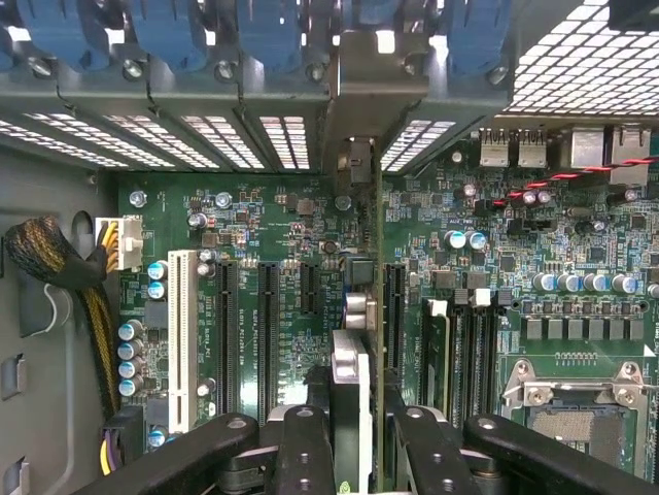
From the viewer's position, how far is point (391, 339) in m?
0.202

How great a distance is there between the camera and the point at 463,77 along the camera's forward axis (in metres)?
0.093

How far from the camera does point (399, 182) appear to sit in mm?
205

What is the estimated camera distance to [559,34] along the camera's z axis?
104 mm

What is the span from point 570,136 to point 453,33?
0.413 feet

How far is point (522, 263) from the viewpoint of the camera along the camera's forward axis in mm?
207

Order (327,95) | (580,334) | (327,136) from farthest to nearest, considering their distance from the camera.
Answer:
(580,334) → (327,136) → (327,95)

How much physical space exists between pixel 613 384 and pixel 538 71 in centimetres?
16.6

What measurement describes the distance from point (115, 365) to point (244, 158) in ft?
0.403

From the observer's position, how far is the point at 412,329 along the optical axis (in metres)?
0.207

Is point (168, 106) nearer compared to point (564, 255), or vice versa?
point (168, 106)

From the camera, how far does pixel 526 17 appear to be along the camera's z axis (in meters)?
0.094

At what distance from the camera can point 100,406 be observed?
0.201 meters

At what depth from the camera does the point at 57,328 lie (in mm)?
169

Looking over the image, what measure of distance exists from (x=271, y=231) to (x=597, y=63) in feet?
0.478

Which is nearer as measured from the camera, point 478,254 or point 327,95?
point 327,95

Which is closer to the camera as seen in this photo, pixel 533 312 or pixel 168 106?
pixel 168 106

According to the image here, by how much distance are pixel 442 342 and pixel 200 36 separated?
148mm

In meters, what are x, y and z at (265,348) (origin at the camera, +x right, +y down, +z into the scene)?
(-0.032, 0.048, 0.205)

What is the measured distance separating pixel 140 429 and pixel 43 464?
44 millimetres

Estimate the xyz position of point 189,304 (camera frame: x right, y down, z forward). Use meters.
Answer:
(-0.067, 0.025, 0.195)

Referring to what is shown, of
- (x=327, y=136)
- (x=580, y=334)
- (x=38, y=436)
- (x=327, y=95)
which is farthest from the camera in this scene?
(x=580, y=334)

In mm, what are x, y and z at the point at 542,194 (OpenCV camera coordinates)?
(103, -28, 193)
